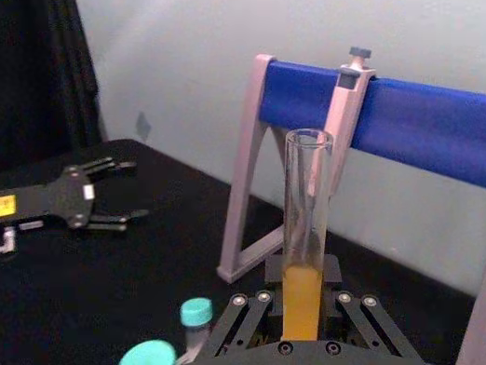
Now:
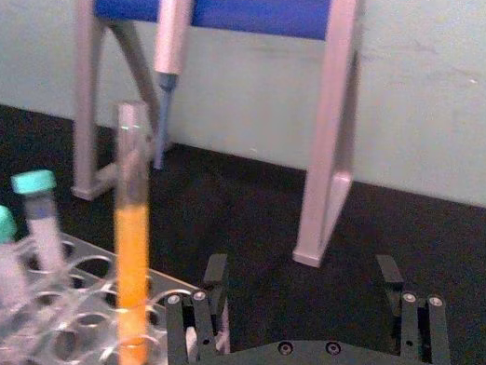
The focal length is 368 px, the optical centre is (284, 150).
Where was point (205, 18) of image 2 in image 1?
[366, 142]
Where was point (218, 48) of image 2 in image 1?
hidden
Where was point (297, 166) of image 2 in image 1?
[440, 279]
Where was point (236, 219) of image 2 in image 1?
hidden
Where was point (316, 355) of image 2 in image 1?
on the gripper
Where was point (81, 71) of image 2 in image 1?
[240, 167]
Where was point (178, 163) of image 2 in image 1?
hidden
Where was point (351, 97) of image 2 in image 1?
out of view
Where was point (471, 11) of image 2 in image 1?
out of view
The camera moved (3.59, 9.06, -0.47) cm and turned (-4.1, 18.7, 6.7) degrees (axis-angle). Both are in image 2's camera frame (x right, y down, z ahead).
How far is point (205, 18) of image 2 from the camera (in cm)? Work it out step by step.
Same point in image 1: (366, 142)
Lens distortion: small
With the camera's turn undone = (366, 142) rotated by (4.1, -18.7, -6.7) degrees = (242, 113)
Parallax in y = 113 - 18 = 95 px
Pixels from centre = 113 - 150 = -37 px
Depth = (focal length · move down - pixels from centre · move ahead) / parallax = (368 · 9.06 - (-37) · (-0.47)) / 95 = (3334.08 - 17.39) / 95 = 3316.69 / 95 = 34.9 cm
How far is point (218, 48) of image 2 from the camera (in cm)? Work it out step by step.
Same point in image 1: hidden, so can't triangulate
Depth by eye ≈ 49.3 cm
